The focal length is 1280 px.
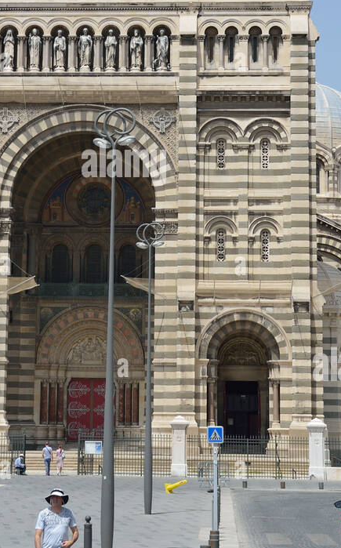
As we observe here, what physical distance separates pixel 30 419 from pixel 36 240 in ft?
27.2

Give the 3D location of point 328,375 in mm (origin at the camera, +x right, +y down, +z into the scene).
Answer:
(7597, 4864, 62382)

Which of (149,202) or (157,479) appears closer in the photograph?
(157,479)

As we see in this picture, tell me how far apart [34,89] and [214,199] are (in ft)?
29.7

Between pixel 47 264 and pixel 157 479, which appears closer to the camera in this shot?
pixel 157 479

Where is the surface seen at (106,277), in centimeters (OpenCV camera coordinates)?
(-298, 14, 5922)

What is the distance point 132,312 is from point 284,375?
8992mm

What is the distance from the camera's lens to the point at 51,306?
2316 inches

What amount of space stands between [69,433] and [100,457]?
5.59 meters

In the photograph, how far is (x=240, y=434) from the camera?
56.6m

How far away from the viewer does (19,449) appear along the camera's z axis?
172 ft

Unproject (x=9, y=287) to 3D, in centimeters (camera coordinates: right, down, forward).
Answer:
(-680, 56, 5375)

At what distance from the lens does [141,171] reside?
2203 inches

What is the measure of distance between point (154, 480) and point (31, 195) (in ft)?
54.3

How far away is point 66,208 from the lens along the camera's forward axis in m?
60.4

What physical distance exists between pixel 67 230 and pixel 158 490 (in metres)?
20.3

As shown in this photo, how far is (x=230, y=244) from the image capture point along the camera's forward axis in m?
54.0

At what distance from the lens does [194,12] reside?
54557mm

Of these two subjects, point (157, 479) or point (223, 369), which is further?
point (223, 369)

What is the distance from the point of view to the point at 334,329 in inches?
2593

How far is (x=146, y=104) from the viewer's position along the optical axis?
5443cm
